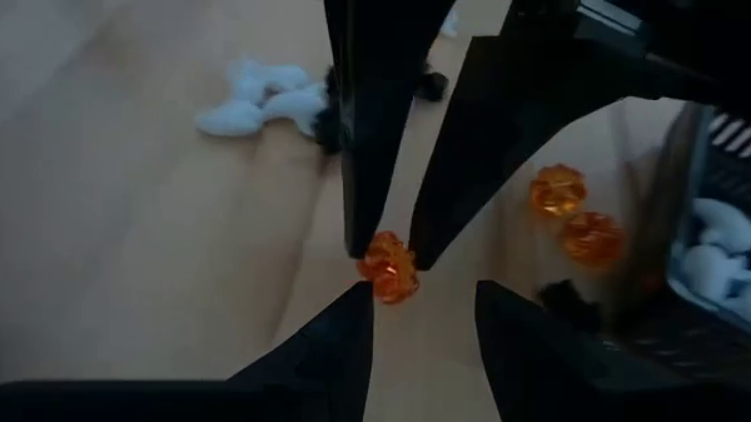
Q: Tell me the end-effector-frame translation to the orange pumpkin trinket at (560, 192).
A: right by 6.5 cm / up by 0.7 cm / forward by 7.5 cm
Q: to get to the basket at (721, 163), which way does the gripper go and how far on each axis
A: right by 16.4 cm / up by 1.2 cm / forward by 11.3 cm
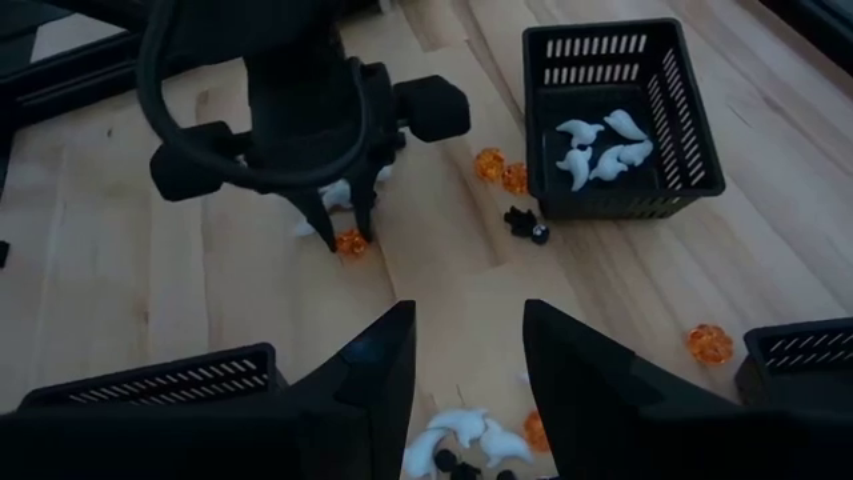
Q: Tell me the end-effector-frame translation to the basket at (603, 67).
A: right by 13.1 cm / up by 6.4 cm / forward by 28.4 cm
